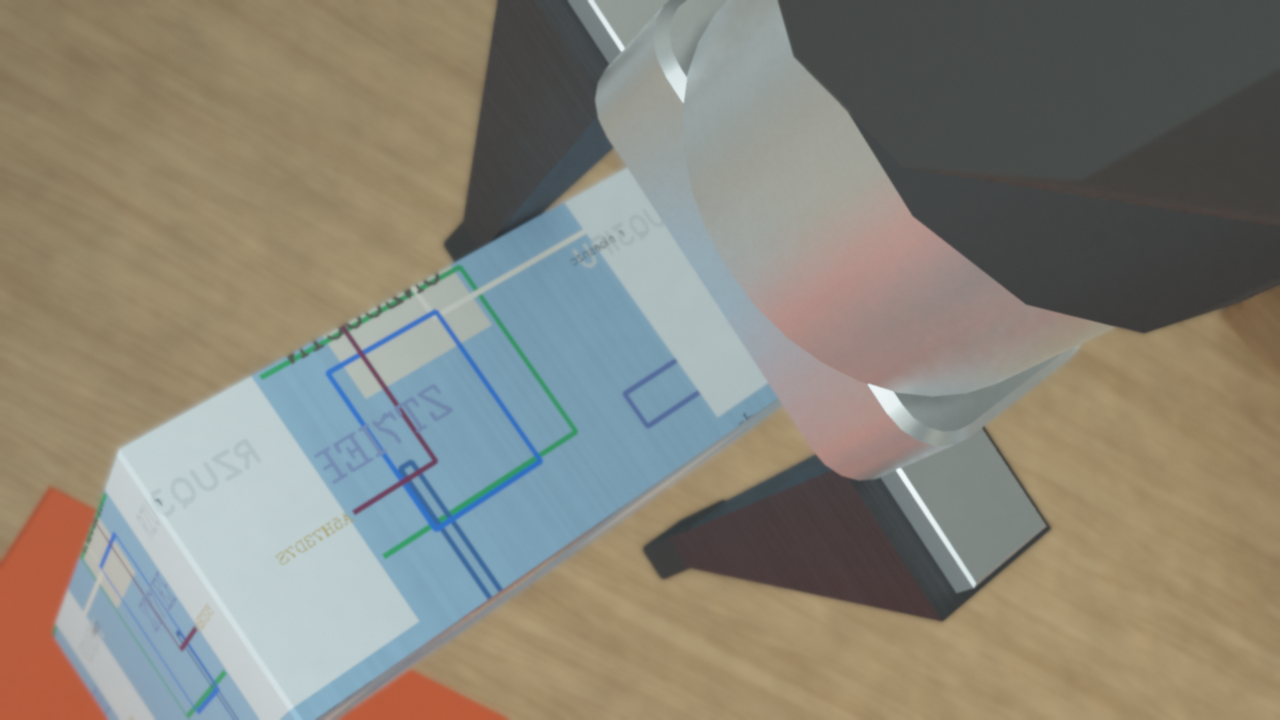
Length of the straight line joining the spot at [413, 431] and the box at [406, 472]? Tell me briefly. roughly 0.009 metres
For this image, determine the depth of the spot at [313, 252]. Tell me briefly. Around 1.843 metres.
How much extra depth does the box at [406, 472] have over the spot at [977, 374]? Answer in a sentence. My estimate is 0.080 metres.
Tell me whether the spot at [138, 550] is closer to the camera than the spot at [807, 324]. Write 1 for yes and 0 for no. 0
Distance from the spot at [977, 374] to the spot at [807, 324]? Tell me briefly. Looks like 0.026 metres.
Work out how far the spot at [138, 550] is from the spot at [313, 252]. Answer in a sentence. It comes to 1.544 metres.
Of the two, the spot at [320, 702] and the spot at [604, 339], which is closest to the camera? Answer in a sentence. The closer one is the spot at [320, 702].
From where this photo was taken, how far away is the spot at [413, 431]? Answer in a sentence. I'd estimate 0.330 metres.
